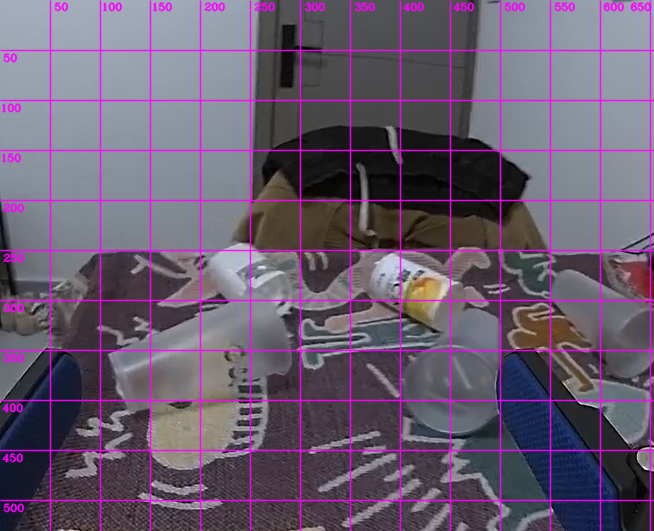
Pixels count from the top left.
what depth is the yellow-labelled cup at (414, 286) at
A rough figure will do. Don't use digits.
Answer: Fifty-eight centimetres
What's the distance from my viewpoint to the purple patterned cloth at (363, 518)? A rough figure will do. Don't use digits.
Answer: Thirty-three centimetres
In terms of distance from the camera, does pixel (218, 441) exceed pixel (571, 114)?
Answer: No
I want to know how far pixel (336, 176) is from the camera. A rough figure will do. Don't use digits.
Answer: Eighty-nine centimetres
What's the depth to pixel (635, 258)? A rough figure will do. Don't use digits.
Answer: Eighty-four centimetres
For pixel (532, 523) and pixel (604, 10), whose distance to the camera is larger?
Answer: Pixel (604, 10)
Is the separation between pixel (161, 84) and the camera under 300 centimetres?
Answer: Yes
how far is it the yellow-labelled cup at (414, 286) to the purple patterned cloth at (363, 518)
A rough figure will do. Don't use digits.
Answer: Thirty centimetres
